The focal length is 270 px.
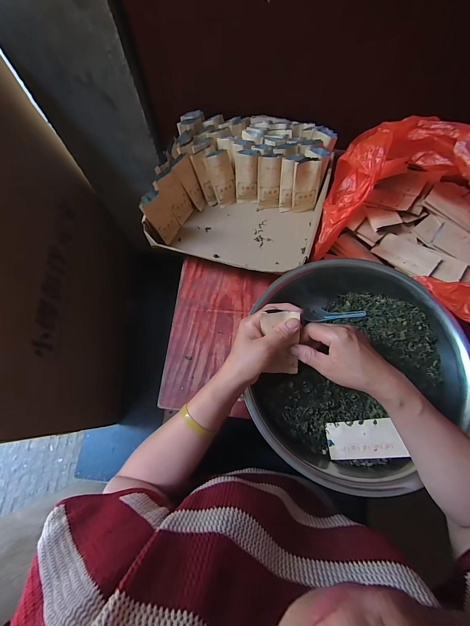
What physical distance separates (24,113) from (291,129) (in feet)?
1.791

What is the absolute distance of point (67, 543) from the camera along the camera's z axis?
0.811ft

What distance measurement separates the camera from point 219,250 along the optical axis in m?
0.578

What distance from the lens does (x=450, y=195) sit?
521mm

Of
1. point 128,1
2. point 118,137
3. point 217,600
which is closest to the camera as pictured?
point 217,600

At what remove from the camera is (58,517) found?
27.8 centimetres

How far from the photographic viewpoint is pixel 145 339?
3.638 ft

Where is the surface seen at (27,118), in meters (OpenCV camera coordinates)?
(-0.430, -0.404, 0.568)

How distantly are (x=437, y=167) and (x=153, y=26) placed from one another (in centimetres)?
59.6

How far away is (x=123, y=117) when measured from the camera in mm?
634

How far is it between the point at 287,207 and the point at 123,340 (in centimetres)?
77.3

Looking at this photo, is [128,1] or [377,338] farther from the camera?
[128,1]

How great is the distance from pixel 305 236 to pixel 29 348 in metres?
0.646

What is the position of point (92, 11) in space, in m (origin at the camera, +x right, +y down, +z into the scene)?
(-0.237, -0.501, 0.455)

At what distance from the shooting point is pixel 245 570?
229mm

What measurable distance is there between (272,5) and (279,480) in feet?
2.747

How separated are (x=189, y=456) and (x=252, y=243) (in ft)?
1.362

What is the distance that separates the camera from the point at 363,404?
16.82 inches

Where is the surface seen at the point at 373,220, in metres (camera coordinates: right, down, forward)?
(0.270, -0.181, 0.535)

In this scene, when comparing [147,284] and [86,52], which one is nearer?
[86,52]

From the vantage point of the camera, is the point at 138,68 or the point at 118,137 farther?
the point at 118,137

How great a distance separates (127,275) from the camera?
3.488 ft

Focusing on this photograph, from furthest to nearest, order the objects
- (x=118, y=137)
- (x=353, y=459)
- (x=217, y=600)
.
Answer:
(x=118, y=137)
(x=353, y=459)
(x=217, y=600)
